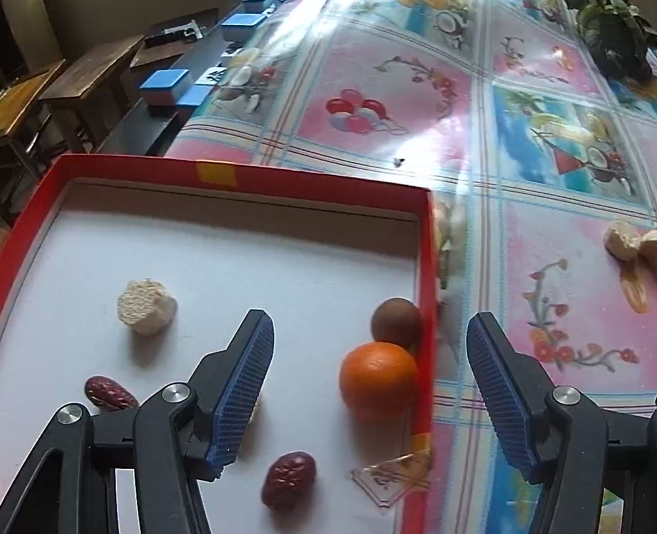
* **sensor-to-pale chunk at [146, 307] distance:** 174 mm
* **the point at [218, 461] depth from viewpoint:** 74 mm
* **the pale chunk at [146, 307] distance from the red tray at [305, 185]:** 109 mm
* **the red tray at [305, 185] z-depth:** 213 mm
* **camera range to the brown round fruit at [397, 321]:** 168 mm
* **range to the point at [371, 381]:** 148 mm
